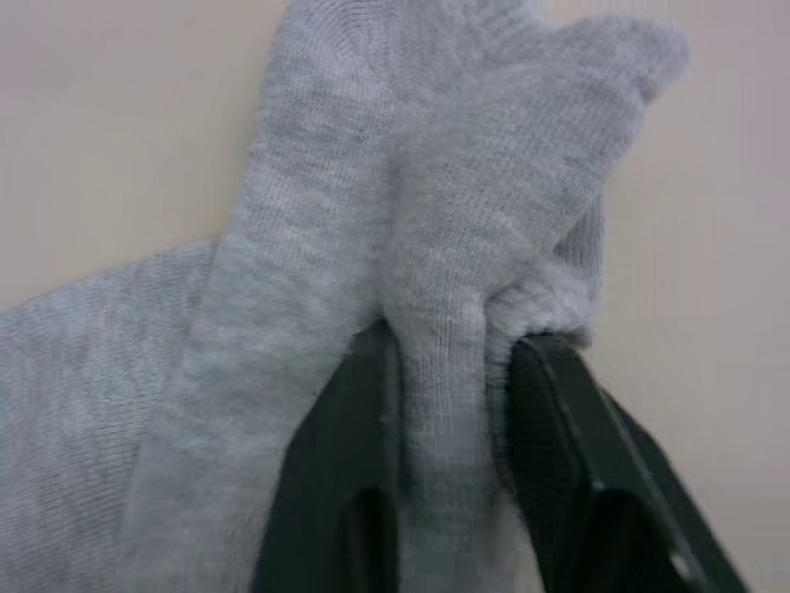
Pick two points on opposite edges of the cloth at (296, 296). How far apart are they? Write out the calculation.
True size ≈ 11.4 cm
Edges: (45, 296), (598, 296)
Apparent size = 598 - 45 = 553 px
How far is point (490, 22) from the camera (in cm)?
9.6
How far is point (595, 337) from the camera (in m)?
0.099
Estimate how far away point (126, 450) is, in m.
0.093
